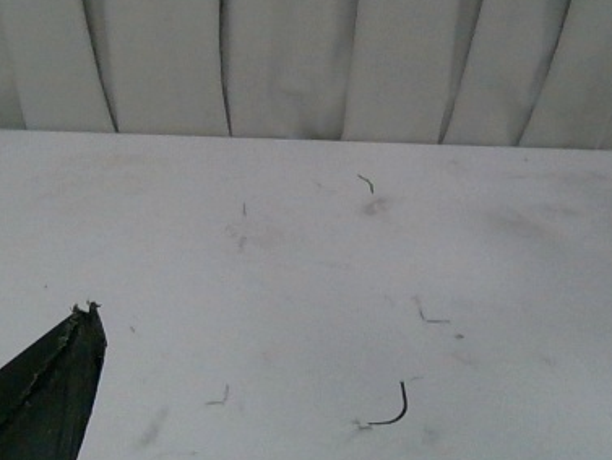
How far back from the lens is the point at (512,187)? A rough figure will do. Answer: It's about 64 cm away.
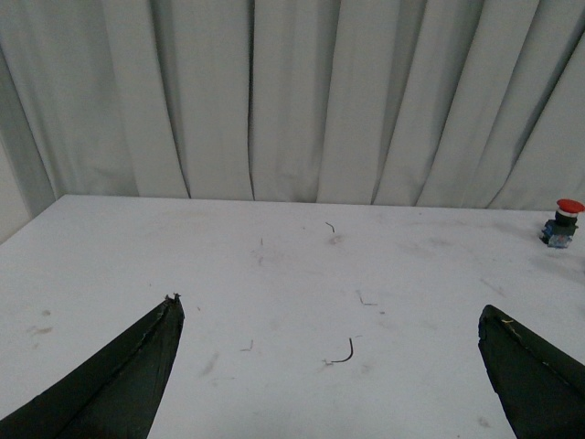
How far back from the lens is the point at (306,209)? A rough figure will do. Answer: It's about 69 cm away.
